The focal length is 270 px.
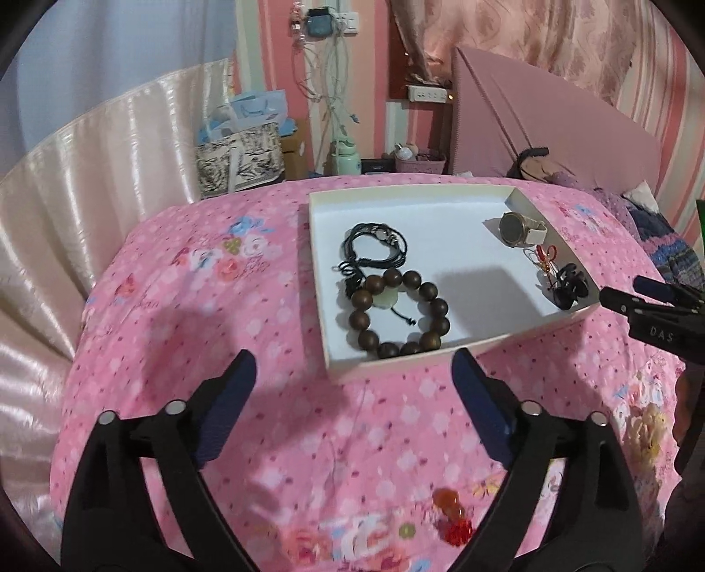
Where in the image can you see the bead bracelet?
[397,315]

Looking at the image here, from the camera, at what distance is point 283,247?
1.053 feet

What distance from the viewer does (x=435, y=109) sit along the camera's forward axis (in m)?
0.896

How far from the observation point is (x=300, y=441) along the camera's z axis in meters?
0.183

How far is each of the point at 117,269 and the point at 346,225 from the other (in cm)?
35.2

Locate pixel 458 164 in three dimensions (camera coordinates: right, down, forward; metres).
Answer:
(0.409, -0.446, 0.926)

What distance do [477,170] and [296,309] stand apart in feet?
3.278

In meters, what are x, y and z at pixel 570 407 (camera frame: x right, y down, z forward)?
(0.214, 0.124, 0.180)

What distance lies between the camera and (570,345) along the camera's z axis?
0.225 m

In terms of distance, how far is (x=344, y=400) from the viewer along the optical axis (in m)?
0.207

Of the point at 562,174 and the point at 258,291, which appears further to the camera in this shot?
the point at 562,174

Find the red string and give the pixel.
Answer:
(544, 258)

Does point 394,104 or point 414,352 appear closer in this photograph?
point 414,352

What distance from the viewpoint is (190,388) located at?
0.658 ft

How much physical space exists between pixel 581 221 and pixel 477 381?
487 millimetres

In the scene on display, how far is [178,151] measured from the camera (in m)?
0.396

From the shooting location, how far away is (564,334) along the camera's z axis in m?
0.236

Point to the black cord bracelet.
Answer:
[375,247]

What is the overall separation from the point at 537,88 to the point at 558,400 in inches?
47.64

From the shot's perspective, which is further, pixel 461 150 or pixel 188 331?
pixel 461 150

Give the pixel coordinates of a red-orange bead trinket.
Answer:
(453, 515)

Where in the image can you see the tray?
[315,247]

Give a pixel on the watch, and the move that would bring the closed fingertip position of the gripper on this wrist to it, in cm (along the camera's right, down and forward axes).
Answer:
(522, 229), offset (21.9, -10.1, 16.6)
